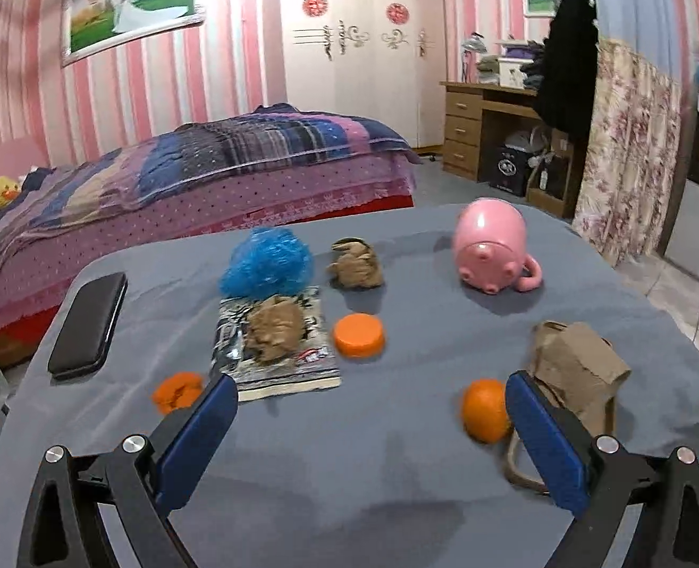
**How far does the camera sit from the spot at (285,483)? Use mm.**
164

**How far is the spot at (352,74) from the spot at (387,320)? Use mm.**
2618

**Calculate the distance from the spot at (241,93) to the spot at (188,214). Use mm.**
2158

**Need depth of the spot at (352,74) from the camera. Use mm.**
2255

